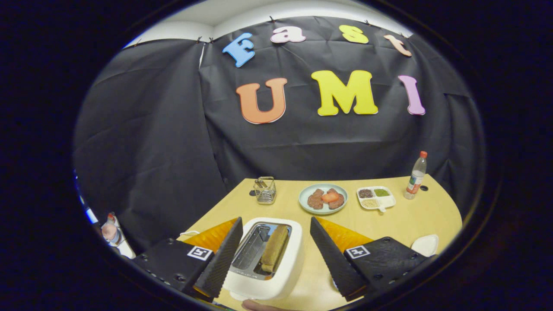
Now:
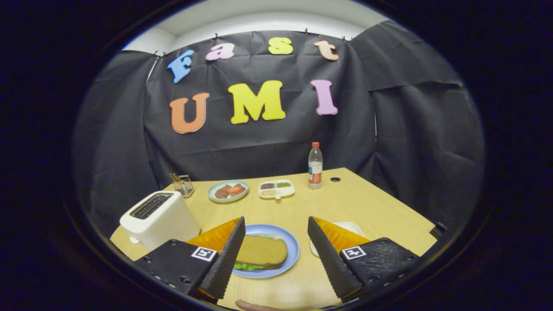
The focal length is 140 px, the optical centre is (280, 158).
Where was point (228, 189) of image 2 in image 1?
[323, 196]
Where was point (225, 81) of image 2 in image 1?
[305, 67]
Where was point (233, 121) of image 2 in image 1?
[320, 112]
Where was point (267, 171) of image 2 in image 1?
[355, 172]
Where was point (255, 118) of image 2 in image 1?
[346, 111]
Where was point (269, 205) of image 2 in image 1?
[373, 218]
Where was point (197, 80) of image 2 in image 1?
[267, 64]
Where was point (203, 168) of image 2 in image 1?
[283, 165]
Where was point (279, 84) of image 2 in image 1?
[368, 74]
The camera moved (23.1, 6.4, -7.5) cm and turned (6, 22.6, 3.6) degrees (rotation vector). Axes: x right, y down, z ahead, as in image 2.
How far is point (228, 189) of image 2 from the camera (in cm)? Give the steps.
In image 1: (323, 196)
Lens distortion: too large to triangulate
Estimated depth ~ 62.0 cm
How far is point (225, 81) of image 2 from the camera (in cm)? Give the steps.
In image 1: (305, 67)
Lens distortion: too large to triangulate
Estimated depth ~ 77.2 cm
